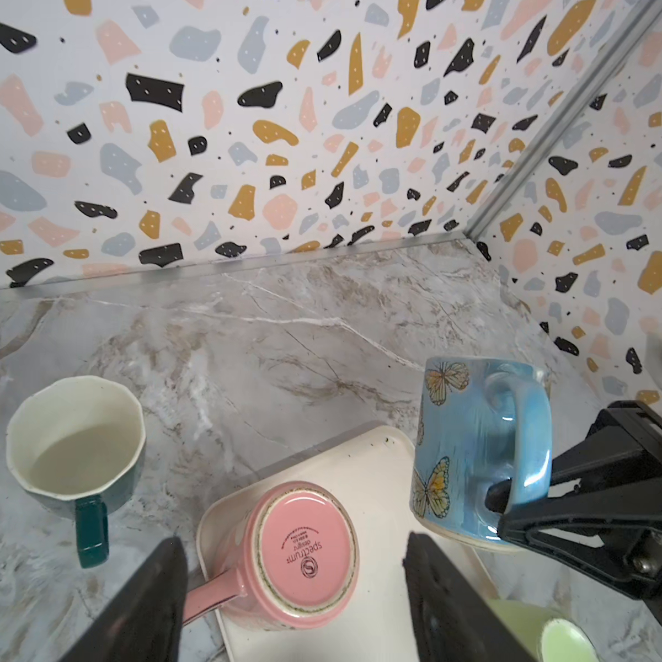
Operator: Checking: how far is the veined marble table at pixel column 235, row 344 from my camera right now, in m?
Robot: 0.465 m.
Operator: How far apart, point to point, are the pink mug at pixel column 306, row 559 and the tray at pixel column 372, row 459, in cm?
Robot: 20.4 cm.
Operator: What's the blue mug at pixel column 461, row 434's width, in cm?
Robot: 8.8 cm.
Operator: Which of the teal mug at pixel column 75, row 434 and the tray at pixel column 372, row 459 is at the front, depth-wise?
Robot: The teal mug.
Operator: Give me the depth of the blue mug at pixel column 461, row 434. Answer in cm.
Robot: 24.1 cm.
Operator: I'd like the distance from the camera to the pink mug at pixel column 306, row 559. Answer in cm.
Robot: 25.4 cm.
